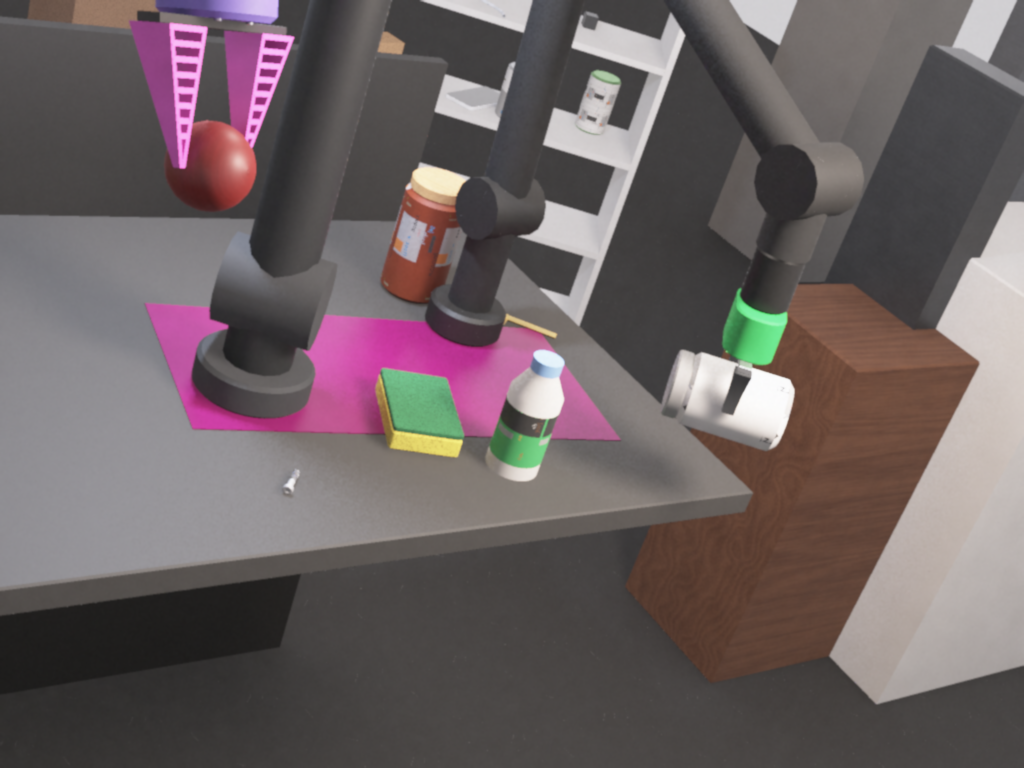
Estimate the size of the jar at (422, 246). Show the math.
Real size ≈ 15.4 cm
Edge pixels: (407, 301), (444, 171)
Size in pixels = √((444 - 407)² + (301 - 171)²) = 135 px
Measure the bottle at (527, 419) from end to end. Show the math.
Real size ≈ 13.1 cm
Edge pixels: (507, 477), (551, 352)
Size in pixels = √((551 - 507)² + (477 - 352)²) = 133 px
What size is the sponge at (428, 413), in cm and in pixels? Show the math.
Real size ≈ 7.7 cm
Edge pixels: (379, 407), (458, 418)
Size in pixels = √((458 - 379)² + (418 - 407)²) = 80 px
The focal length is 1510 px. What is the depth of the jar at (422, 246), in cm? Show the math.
Distance from the camera = focal length · real size / size in pixels = 1510 · 15.4 / 135 = 172.3 cm
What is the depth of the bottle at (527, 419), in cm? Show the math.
Distance from the camera = focal length · real size / size in pixels = 1510 · 13.1 / 133 = 148.7 cm
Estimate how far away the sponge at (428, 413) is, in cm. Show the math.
Distance from the camera = focal length · real size / size in pixels = 1510 · 7.7 / 80 = 145.3 cm
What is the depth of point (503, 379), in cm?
163.5
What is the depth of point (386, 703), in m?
2.472
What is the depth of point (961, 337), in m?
2.671
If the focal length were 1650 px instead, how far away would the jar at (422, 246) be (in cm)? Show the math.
Distance from the camera = focal length · real size / size in pixels = 1650 · 15.4 / 135 = 188.2 cm
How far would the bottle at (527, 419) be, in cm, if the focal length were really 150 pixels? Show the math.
Distance from the camera = focal length · real size / size in pixels = 150 · 13.1 / 133 = 14.8 cm
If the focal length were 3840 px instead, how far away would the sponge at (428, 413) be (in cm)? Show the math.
Distance from the camera = focal length · real size / size in pixels = 3840 · 7.7 / 80 = 369.6 cm
